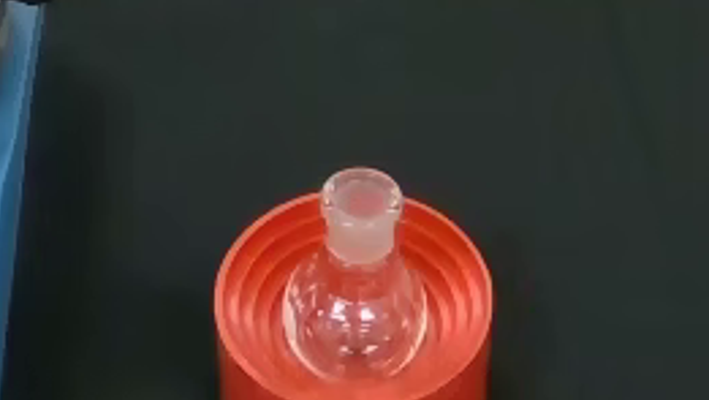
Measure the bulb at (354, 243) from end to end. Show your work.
Physical size ≈ 7.1 cm
Edges: (354, 170), (354, 379)
Size in the image = 379 - 170 = 209 px
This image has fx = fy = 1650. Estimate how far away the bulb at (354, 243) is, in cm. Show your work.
Distance from the camera = focal length * physical size / size in the image = 1650 * 7.1 / 209 = 56.1 cm
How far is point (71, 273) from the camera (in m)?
0.626
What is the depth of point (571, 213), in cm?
65.1
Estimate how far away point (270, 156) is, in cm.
67.2
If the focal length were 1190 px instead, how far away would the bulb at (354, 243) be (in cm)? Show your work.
Distance from the camera = focal length * physical size / size in the image = 1190 * 7.1 / 209 = 40.4 cm
